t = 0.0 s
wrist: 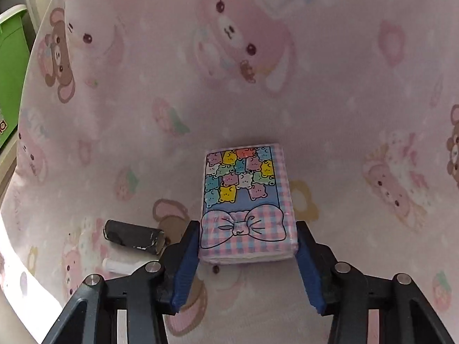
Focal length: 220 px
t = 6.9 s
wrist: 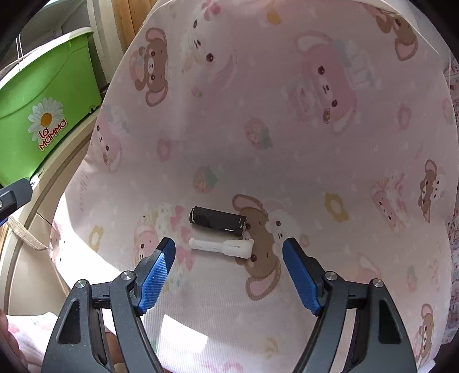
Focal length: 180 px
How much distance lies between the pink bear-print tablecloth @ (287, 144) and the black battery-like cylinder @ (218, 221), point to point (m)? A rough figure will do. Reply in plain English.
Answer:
~0.10 metres
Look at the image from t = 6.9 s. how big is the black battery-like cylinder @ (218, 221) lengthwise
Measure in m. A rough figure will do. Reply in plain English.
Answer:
Somewhere around 0.05 metres.
